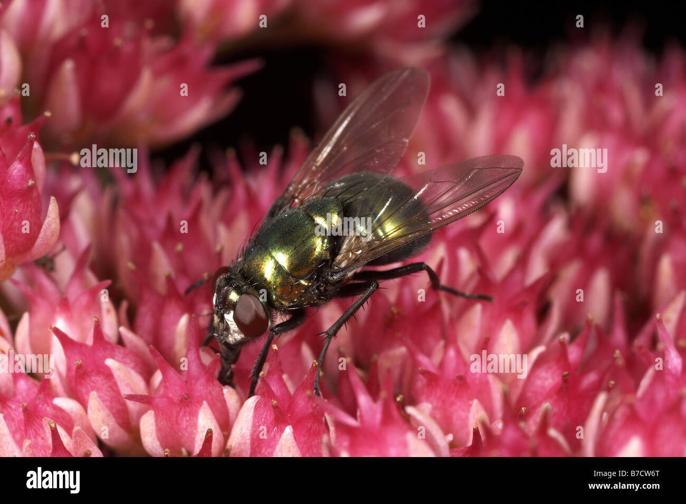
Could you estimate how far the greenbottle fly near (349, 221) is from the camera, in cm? 4.4 centimetres
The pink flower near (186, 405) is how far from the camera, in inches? 1.6 inches
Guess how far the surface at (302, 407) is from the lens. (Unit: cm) 4.1 centimetres
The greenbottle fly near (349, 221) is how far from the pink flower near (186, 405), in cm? 0.9 centimetres
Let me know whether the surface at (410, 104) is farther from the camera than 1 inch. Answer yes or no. yes
